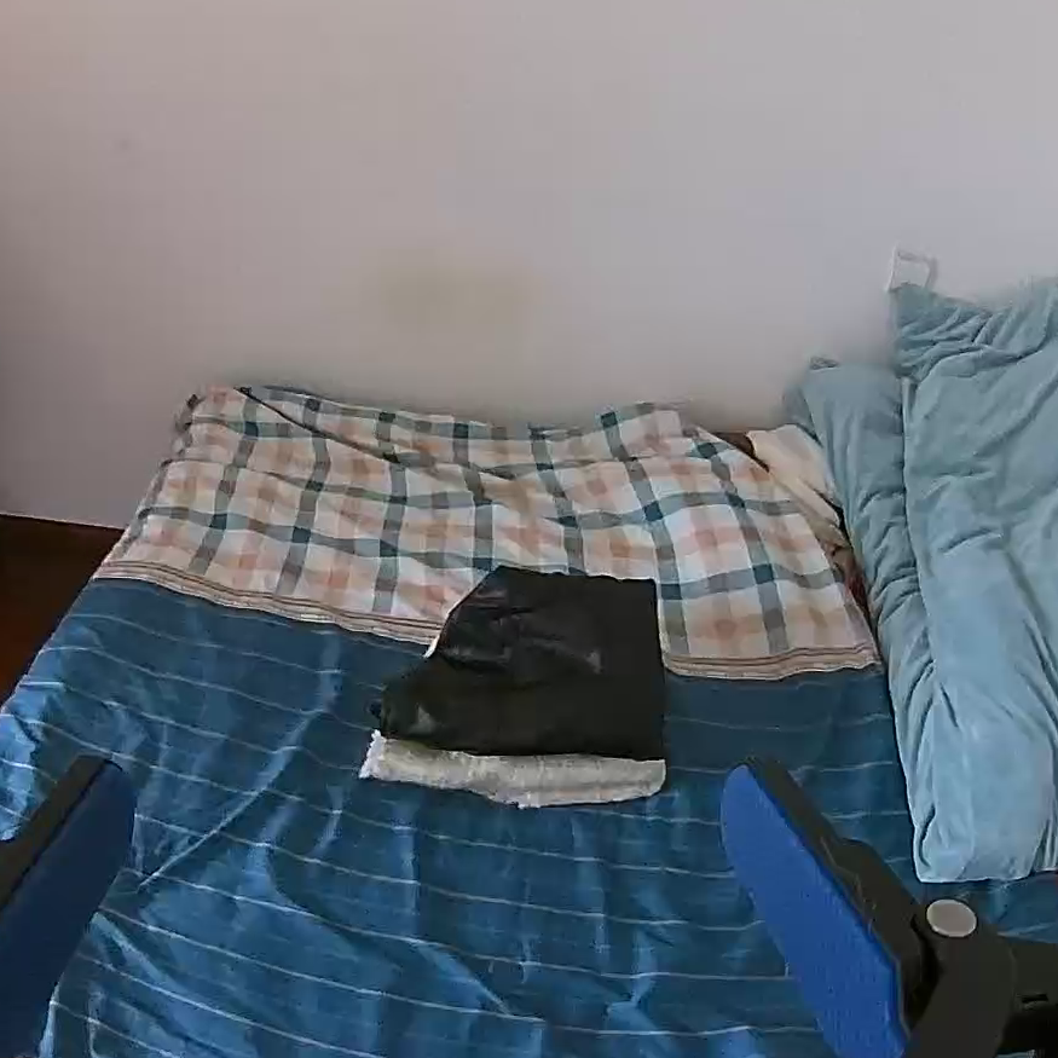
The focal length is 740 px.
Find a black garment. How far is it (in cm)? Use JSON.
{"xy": [541, 665], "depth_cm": 78.8}
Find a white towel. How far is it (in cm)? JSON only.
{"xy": [514, 780], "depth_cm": 72.4}
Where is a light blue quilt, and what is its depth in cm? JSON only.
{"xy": [984, 463], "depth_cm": 90.1}
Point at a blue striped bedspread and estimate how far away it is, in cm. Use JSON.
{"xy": [353, 1021], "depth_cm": 54.9}
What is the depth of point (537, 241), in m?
1.141
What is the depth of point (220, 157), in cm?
113.0
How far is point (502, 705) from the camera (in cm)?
75.9
